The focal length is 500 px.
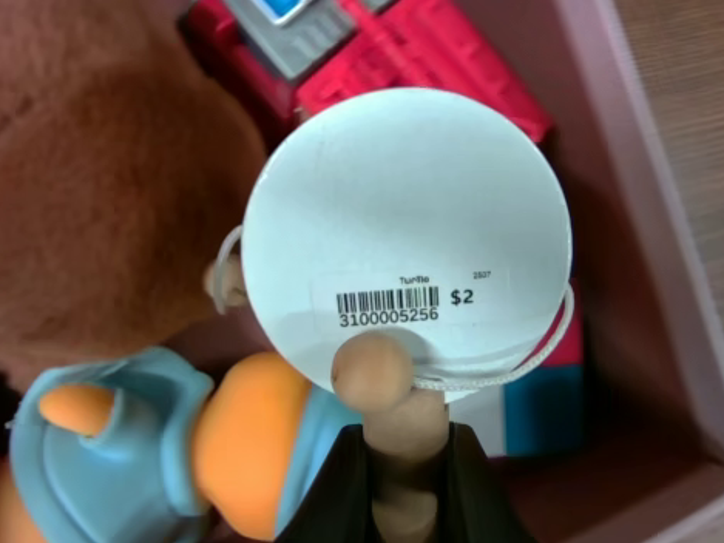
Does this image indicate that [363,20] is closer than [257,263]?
No

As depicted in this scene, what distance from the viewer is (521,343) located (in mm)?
79

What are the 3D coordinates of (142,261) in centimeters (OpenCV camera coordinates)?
(-4.4, -0.2, 10.6)

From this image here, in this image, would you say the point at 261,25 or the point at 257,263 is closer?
the point at 257,263

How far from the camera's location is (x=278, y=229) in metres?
0.078

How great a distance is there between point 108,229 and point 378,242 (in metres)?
0.056

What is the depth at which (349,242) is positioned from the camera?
0.078 metres

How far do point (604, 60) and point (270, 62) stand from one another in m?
0.072

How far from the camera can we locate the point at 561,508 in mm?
116

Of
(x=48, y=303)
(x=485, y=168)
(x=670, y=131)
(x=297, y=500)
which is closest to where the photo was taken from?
(x=485, y=168)

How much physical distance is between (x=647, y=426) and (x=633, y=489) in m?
0.025

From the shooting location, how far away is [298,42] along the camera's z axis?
0.111m

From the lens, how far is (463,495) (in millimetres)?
64

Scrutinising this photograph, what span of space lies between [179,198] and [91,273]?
0.073 feet

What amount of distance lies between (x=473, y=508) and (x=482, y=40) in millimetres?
100

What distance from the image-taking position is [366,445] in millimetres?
83

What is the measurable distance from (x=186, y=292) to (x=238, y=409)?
41 mm

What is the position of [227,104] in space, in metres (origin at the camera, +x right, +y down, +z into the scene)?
(-0.030, -0.038, 0.117)

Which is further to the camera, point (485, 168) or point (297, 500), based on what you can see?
point (297, 500)

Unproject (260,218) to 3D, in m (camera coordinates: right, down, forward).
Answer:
(-0.015, -0.008, 0.078)

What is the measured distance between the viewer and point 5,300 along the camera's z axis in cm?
10.2

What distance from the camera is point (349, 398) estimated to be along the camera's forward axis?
0.076 metres

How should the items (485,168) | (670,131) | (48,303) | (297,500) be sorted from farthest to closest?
(670,131) > (297,500) > (48,303) > (485,168)
